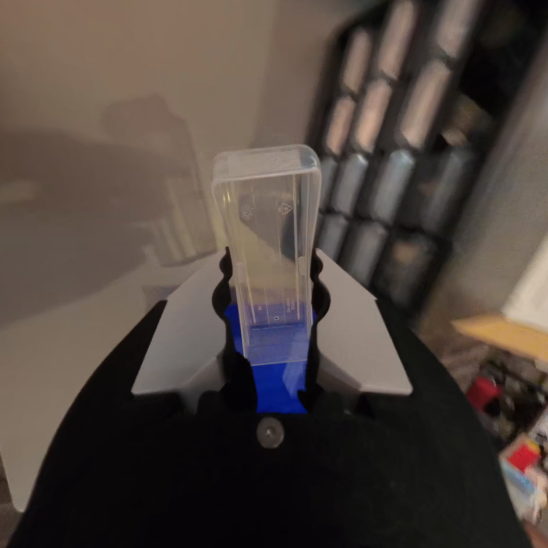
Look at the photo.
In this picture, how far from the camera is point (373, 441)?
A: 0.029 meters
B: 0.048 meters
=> B
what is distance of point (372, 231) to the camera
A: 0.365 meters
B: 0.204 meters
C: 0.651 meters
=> B
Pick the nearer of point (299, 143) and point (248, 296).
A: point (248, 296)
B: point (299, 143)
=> A
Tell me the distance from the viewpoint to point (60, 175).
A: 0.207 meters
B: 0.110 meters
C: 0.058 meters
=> A
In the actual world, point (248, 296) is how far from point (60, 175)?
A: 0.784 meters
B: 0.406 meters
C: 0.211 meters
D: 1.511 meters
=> C
